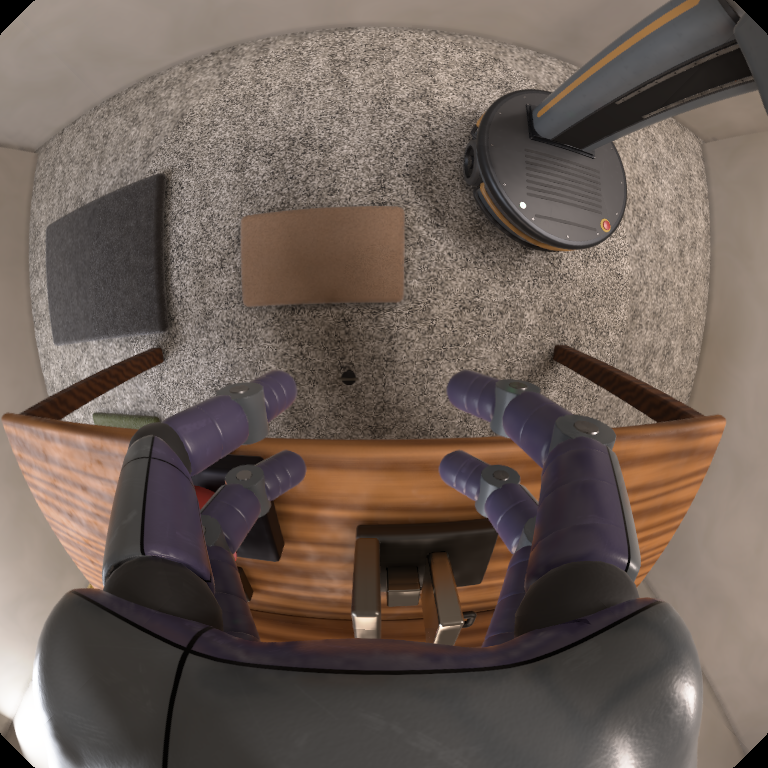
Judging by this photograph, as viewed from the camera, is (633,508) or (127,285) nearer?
(633,508)

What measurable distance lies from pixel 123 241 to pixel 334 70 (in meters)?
1.118

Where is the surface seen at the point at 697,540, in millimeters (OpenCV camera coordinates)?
(1925, 961, 1042)

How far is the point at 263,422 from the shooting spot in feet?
0.379

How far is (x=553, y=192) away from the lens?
2.437ft

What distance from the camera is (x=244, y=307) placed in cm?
109.9

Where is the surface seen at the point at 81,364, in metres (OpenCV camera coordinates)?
(-1.650, -0.106, 1.136)

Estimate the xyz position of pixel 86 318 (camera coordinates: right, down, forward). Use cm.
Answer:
(-144.1, -31.7, 100.4)

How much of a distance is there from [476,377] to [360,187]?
3.593 ft

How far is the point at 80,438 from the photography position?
15.34 inches

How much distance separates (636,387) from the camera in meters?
0.696

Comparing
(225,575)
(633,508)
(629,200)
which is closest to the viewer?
(225,575)

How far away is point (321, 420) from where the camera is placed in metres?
1.263

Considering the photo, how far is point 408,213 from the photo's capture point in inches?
39.51

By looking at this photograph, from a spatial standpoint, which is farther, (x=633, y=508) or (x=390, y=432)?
(x=390, y=432)

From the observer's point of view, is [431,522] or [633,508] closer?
[431,522]

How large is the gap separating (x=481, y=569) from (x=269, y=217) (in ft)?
3.859

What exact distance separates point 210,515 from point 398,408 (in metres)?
1.158

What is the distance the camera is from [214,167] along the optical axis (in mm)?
898

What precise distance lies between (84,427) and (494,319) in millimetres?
1286

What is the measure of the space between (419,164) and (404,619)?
4.495ft

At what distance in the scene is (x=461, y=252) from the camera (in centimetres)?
105.4

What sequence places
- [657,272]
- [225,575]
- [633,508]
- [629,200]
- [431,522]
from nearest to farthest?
[225,575] → [431,522] → [633,508] → [629,200] → [657,272]
